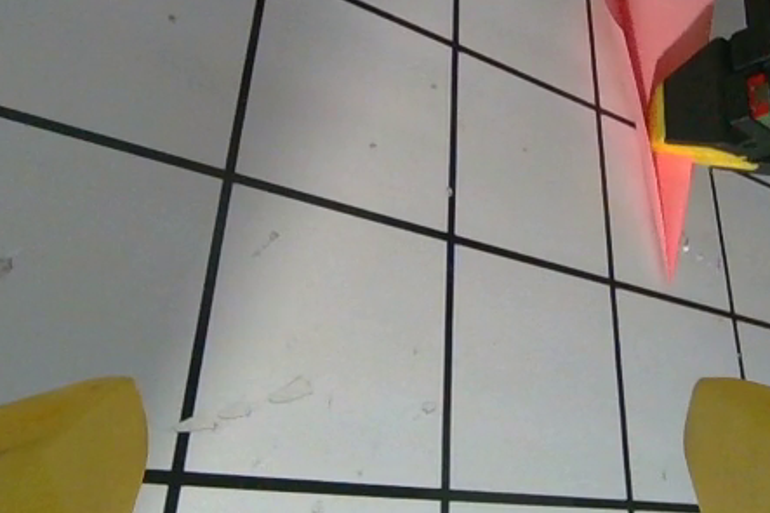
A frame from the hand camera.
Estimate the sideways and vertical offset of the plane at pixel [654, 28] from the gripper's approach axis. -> Right by 141 mm; down by 34 mm.
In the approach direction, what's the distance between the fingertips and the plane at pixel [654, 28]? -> About 320 mm.
